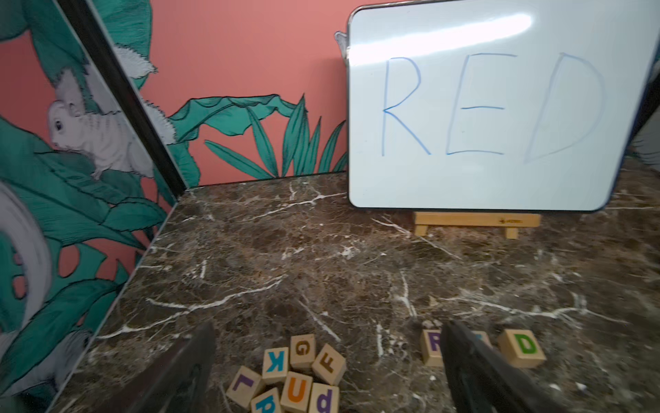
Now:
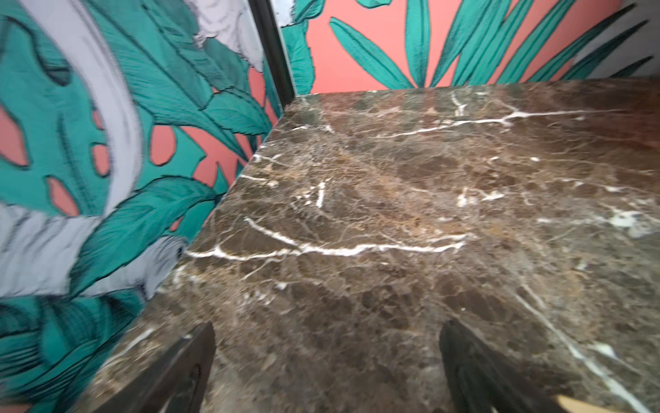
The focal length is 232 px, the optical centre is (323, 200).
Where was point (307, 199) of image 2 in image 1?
[194, 274]
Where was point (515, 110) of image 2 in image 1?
[319, 194]
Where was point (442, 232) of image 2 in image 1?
[271, 276]
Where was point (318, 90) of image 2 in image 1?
[204, 182]
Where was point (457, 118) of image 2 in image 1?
[290, 201]
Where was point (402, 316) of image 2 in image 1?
[246, 328]
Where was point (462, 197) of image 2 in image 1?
[284, 254]
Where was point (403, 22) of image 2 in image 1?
[253, 143]
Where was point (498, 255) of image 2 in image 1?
[295, 283]
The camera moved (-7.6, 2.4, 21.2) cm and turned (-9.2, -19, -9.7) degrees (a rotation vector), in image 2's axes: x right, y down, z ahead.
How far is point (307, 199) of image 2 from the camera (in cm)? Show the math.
Same point in image 1: (194, 274)
Lens distortion: small
Corrected for the turn = (194, 274) rotated by (9.2, 19, 9.7) degrees = (278, 215)
Disparity in x = 278 - 307 = -29 px
Pixels from centre = 278 - 323 = -45 px
Depth = (focal length × move right - pixels from centre × move ahead) / disparity = (232 × (-7.6) - (-45) × 21.2) / (-29) = (-1763.2 - (-954)) / (-29) = -809.2 / (-29) = 27.9 cm
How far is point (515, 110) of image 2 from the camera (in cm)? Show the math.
Same point in image 1: (319, 194)
Lens distortion: small
Corrected for the turn = (319, 194) rotated by (9.2, 19, 9.7) degrees = (403, 161)
Disparity in x = 403 - 515 = -112 px
Pixels from centre = 403 - 323 = 80 px
Depth = (focal length × move right - pixels from centre × move ahead) / disparity = (232 × (-7.6) - 80 × 21.2) / (-112) = (-1763.2 - 1696) / (-112) = -3459.2 / (-112) = 30.9 cm
